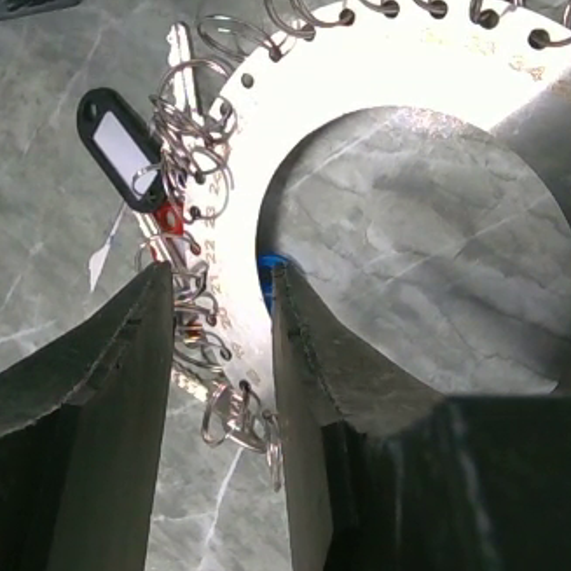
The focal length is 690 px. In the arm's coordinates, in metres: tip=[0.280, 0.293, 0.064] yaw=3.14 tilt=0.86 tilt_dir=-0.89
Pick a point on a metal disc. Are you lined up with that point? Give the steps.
Metal disc: pixel (449, 65)
Going straight down, the gripper lands at: (336, 223)
Offset right in the picture ~ 0.030 m
Offset up in the picture ~ 0.044 m
Picture right, in the arm's axes = (cos(yaw), sin(yaw)) = (cos(3.14), sin(3.14)) = (-1.000, 0.002)
Picture up, in the arm's axes = (-sin(yaw), cos(yaw)) = (-0.002, -1.000)
Move = offset right * picture right + offset up * picture up = 0.030 * (-1.000, 0.002) + 0.044 * (-0.002, -1.000) = (-0.030, -0.044) m
Target = tip + move = (0.280, 0.293) + (-0.030, -0.044) = (0.250, 0.249) m
Length of the move = sqrt((-0.030)**2 + (-0.044)**2) = 0.053 m
Lined up (within 0.02 m)? 0.053 >= 0.02, so no
